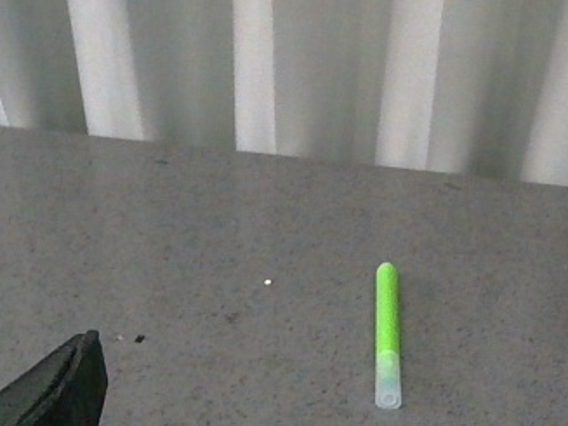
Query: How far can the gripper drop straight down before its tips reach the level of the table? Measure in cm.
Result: The drop is 24.6 centimetres.
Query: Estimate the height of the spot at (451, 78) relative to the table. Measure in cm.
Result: It's 9.9 centimetres up.
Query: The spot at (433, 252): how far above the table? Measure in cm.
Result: Its height is 0.0 centimetres.
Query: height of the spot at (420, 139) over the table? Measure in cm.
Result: Its height is 3.6 centimetres.
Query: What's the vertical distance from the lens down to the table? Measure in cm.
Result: It's 31.7 centimetres up.
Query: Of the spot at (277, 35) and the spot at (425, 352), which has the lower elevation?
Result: The spot at (425, 352) is lower.
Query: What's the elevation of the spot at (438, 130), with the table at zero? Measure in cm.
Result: Its height is 4.7 centimetres.
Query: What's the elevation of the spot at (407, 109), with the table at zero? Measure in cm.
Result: It's 6.4 centimetres up.
